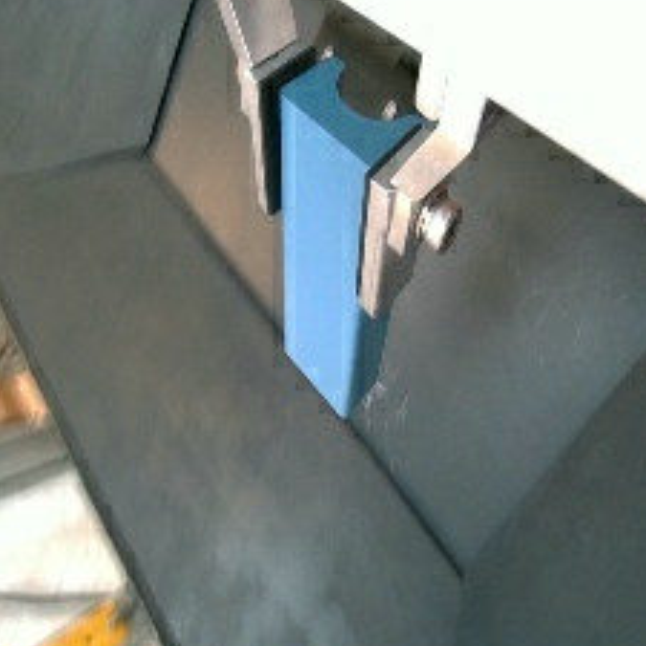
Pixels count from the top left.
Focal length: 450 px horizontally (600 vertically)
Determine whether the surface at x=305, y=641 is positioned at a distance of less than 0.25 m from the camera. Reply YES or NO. NO
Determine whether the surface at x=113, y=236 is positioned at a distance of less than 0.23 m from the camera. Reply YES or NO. NO
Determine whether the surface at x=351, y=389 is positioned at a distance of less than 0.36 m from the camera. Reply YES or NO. YES
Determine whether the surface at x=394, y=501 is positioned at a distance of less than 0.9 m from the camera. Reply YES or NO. YES
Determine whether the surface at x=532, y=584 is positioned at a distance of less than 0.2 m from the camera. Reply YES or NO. NO
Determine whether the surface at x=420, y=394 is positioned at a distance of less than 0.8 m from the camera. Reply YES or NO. YES
